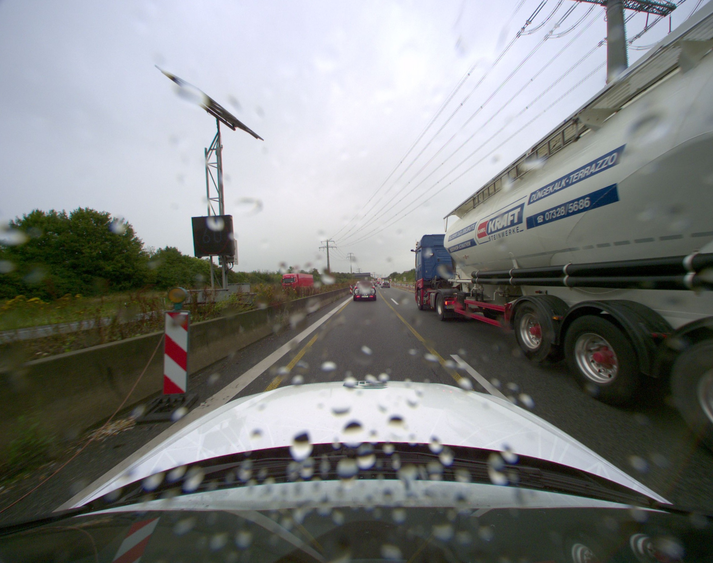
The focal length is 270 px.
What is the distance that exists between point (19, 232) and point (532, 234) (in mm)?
48757

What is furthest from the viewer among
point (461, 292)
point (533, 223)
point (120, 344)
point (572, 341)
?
point (461, 292)

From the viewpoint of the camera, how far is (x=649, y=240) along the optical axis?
2812 millimetres

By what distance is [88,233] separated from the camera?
33.3 m

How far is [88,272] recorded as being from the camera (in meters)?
33.9

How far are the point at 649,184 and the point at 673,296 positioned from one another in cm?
129

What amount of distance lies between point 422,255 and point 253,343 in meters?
8.75

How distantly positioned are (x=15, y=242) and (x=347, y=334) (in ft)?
151

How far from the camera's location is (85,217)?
3392 centimetres

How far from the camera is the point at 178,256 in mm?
46709

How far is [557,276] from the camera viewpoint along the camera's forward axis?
4048 mm

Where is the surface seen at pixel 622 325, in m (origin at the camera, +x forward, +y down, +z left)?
(2.92, 0.49, -2.86)

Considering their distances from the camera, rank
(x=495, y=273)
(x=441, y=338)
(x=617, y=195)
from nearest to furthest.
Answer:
(x=617, y=195), (x=495, y=273), (x=441, y=338)

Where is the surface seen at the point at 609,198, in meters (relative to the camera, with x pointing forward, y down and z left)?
(3.02, -0.91, -2.81)

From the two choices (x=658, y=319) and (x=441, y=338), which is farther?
(x=441, y=338)

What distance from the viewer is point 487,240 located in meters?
6.05

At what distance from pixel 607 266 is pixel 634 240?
1.29 ft

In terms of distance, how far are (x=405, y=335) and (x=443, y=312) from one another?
3.07 m

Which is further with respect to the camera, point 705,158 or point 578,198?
point 578,198

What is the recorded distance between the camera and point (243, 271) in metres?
71.0

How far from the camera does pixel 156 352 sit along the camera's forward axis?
3.80 metres

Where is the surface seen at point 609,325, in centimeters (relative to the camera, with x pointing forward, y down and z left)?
(312, 52, -290)

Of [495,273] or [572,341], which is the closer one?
[572,341]
